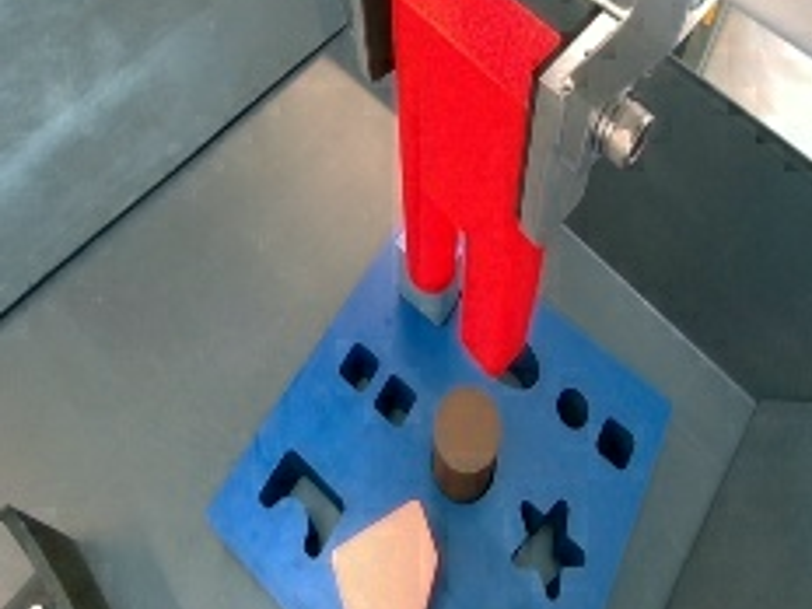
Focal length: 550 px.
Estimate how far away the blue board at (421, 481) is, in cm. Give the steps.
Real size: about 24.3 cm
Endpoints: (263, 423), (622, 554)
Size in the image = sqrt((622 - 263)^2 + (554 - 423)^2) = 382 px
Depth = focal length * real size / size in the image = 550 * 24.3 / 382 = 35.0 cm
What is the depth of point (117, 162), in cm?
49.3
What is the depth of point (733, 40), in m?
0.466
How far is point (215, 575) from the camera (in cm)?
37.6
